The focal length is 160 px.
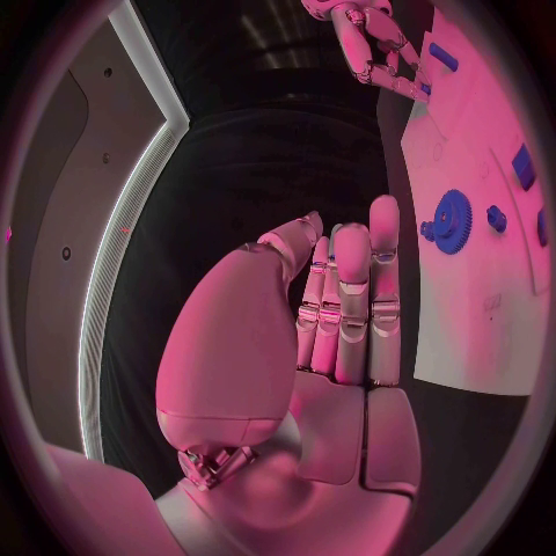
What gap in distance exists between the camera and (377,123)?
0.72 m

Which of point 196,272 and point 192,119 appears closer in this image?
point 196,272

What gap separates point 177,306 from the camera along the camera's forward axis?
28.37 inches

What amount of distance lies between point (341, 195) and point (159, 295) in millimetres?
1069

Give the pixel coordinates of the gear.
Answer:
[450,221]

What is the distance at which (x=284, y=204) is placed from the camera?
708 millimetres

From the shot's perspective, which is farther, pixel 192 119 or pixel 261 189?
pixel 192 119

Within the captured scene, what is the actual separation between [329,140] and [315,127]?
0.13 metres

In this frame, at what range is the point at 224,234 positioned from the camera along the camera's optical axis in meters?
0.74

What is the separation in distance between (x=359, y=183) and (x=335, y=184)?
0.12 m

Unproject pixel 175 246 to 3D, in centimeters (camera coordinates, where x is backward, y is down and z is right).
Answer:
(-80.1, -15.1, -62.0)

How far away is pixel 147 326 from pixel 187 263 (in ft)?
1.39

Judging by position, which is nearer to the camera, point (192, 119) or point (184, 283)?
point (184, 283)

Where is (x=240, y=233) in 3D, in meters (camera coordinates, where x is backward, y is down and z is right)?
(-0.721, -0.169, -0.190)

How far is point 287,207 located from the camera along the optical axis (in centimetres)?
70.1

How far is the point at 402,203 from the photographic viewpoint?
9.94 inches

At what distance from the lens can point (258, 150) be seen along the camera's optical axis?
2.707 ft

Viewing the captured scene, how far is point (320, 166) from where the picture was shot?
28.28 inches
